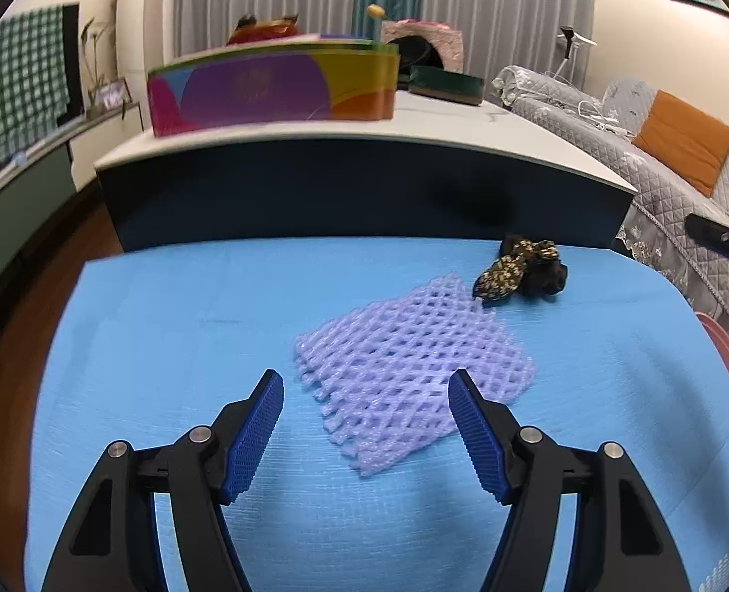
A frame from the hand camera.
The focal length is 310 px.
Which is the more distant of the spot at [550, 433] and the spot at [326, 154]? The spot at [326, 154]
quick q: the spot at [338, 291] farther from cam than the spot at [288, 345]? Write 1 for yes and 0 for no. 1
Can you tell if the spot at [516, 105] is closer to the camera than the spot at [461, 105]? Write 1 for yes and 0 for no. 0
